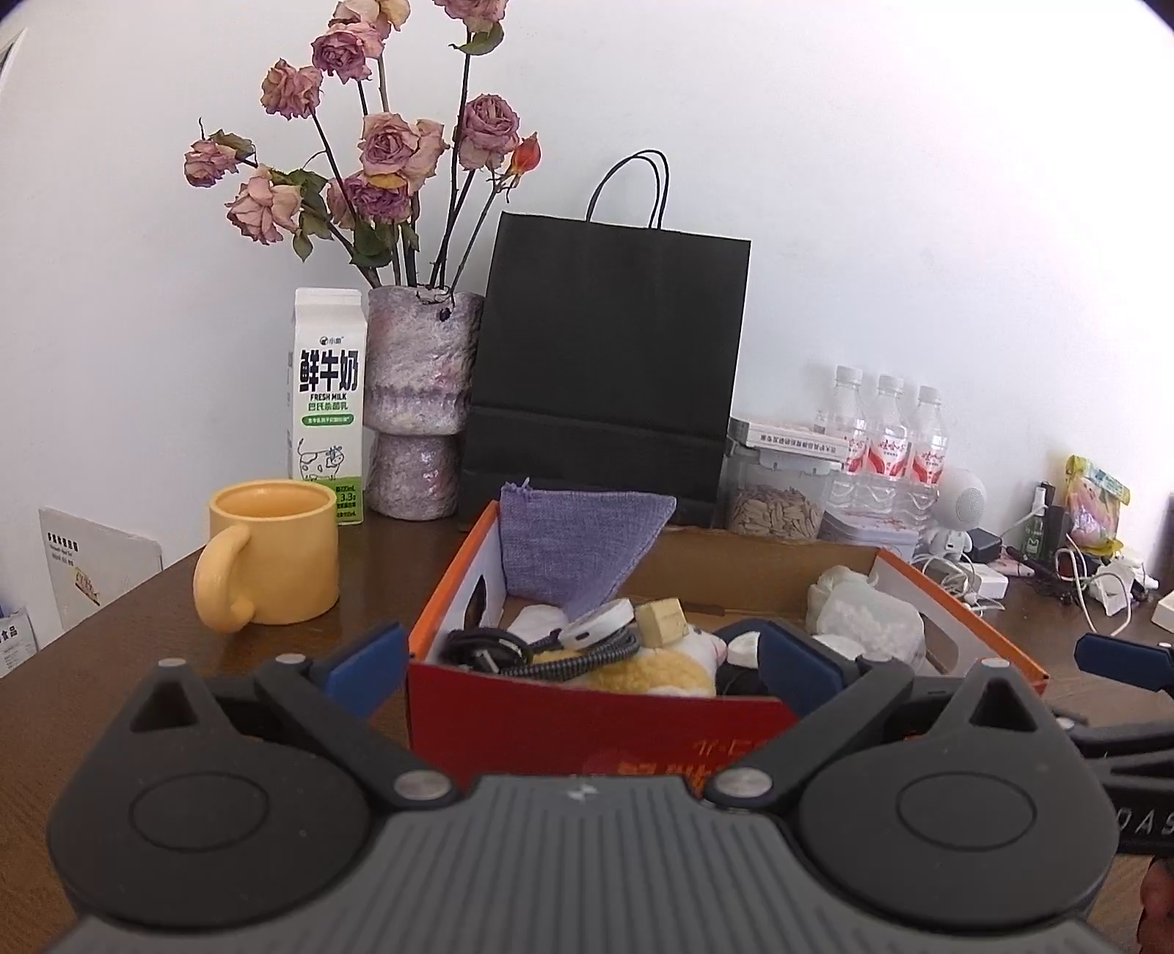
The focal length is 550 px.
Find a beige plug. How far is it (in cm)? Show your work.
Location: (665, 622)
Edge pixels: (656, 600), (668, 647)
Apparent span = √((668 − 656)² + (647 − 600)²) = 49 px
Physical span ≈ 2.4 cm
Depth = focal length × physical span / apparent span = 550 × 2.4 / 49 = 26.9 cm
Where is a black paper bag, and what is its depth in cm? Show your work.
Location: (606, 368)
Edge pixels: (481, 326), (736, 360)
Apparent span = √((736 − 481)² + (360 − 326)²) = 257 px
Physical span ≈ 24.9 cm
Depth = focal length × physical span / apparent span = 550 × 24.9 / 257 = 53.3 cm
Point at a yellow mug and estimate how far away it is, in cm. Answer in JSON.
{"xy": [274, 551], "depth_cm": 30.5}
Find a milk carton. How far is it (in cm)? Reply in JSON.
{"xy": [329, 404], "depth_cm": 47.9}
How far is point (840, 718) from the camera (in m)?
0.071
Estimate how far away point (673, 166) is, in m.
0.566
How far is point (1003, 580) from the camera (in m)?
0.505
